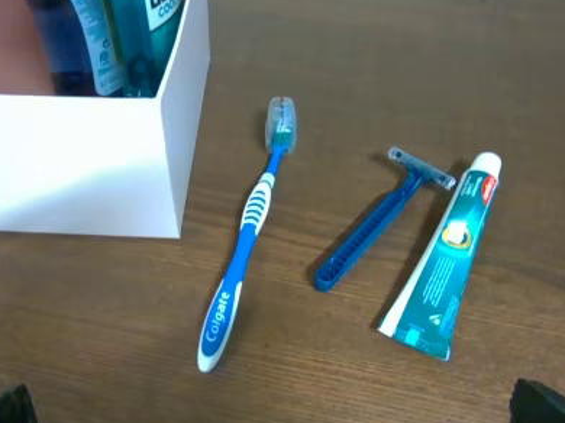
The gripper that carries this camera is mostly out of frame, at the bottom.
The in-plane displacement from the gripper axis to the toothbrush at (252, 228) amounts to 6 mm to the left and 32 mm down.
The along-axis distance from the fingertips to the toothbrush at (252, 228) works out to 169 mm.
